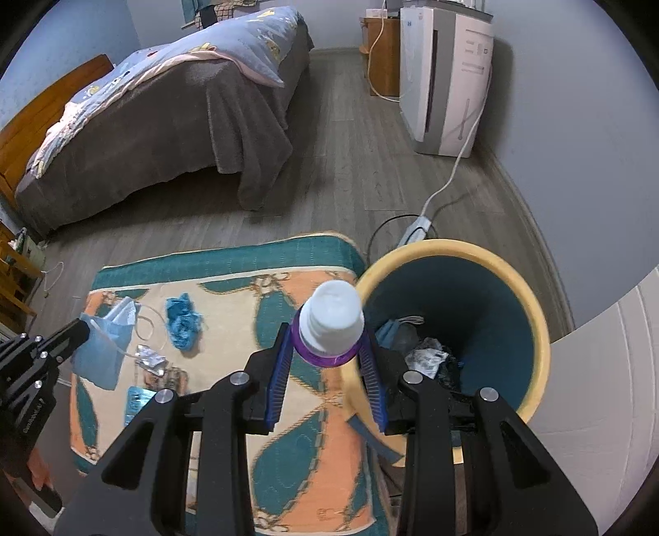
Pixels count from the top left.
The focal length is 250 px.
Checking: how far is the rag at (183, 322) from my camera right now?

0.281 metres

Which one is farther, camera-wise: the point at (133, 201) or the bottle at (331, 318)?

the point at (133, 201)

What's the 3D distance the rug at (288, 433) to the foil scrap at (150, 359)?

0.223 metres

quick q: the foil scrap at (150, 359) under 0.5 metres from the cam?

yes

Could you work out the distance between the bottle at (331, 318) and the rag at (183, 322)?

0.272 metres

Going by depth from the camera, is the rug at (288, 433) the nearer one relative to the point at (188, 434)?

no

